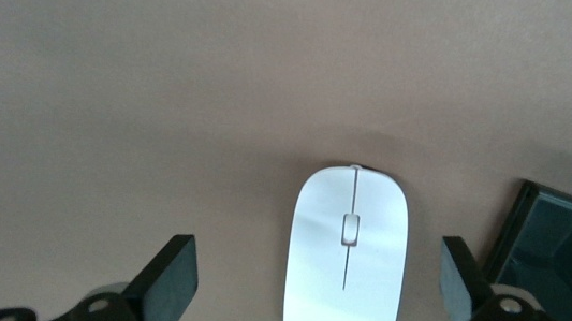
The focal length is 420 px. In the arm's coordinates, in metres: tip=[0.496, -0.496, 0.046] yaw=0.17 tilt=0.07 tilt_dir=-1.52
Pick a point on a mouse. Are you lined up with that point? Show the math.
Mouse: at (349, 227)
Spot straight below the gripper: (323, 228)
Offset right in the image ≈ 0.012 m
Offset up in the image ≈ 0.000 m
Image right, in the arm's axes = (cos(yaw), sin(yaw)) = (cos(0.17), sin(0.17)) = (0.986, 0.169)
Image up, in the arm's axes = (-sin(yaw), cos(yaw)) = (-0.169, 0.986)
Move = offset right × image right + offset up × image up = 0.012 × (0.986, 0.169) + 0.000 × (-0.169, 0.986) = (0.012, 0.002) m
Goal = tip + move = (0.496, -0.496) + (0.012, 0.002) = (0.508, -0.494) m
Distance to move = √(0.012² + 0.002²) = 0.012 m
Lined up (within 0.02 m)? 0.012 < 0.02, so yes
